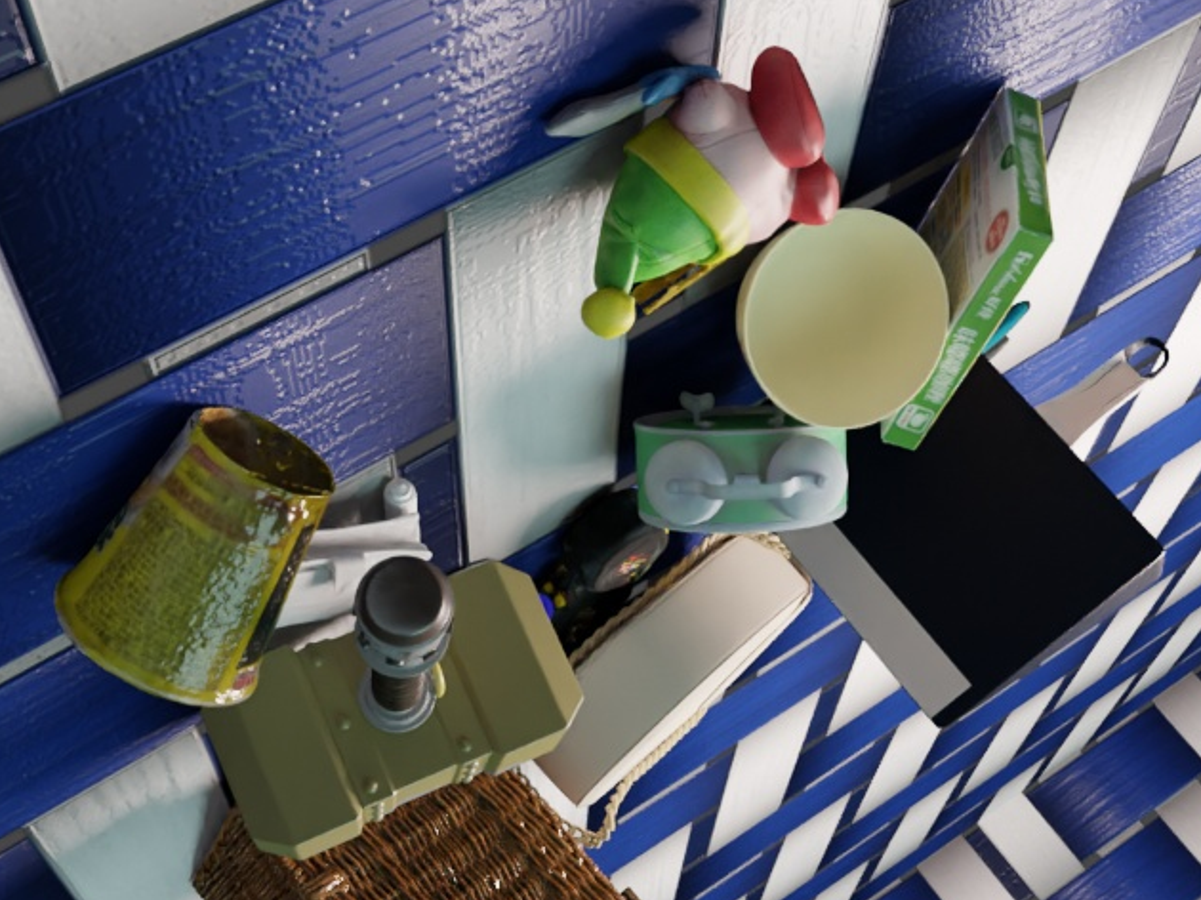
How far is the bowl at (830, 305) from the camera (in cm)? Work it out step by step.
Edges: (846, 207), (845, 429)
Physical span ≈ 12.3 cm
Span in the image = √((846 - 845)² + (429 - 207)²) = 222 px
Focal length ≈ 1750 px
Distance from the camera = focal length · physical span / span in the image = 1750 · 12.3 / 222 = 97.0 cm
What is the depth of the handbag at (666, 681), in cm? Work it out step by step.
Edges: (534, 788), (782, 549)
Physical span ≈ 23.7 cm
Span in the image = √((782 - 534)² + (788 - 549)²) = 344 px
Distance from the camera = focal length · physical span / span in the image = 1750 · 23.7 / 344 = 120.6 cm
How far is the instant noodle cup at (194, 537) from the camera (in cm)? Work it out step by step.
Edges: (254, 413), (139, 690)
Physical span ≈ 13.2 cm
Span in the image = √((254 - 139)² + (690 - 413)²) = 300 px
Distance from the camera = focal length · physical span / span in the image = 1750 · 13.2 / 300 = 77.0 cm
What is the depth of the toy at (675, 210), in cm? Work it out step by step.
Edges: (581, 305), (838, 208)
Physical span ≈ 12.4 cm
Span in the image = √((838 - 581)² + (305 - 208)²) = 275 px
Distance from the camera = focal length · physical span / span in the image = 1750 · 12.4 / 275 = 78.9 cm
